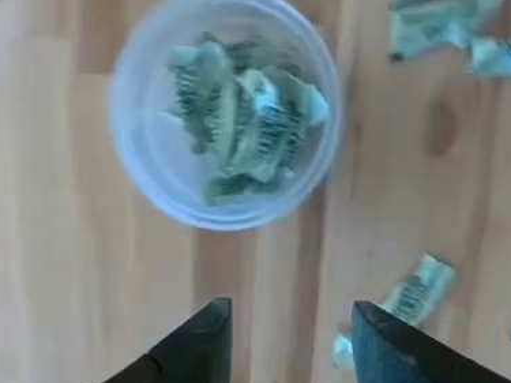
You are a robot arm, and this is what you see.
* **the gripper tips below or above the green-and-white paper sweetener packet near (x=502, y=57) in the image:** below
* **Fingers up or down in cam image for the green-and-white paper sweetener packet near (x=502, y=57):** up
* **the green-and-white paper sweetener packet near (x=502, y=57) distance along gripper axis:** 172mm
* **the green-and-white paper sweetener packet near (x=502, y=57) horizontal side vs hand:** right
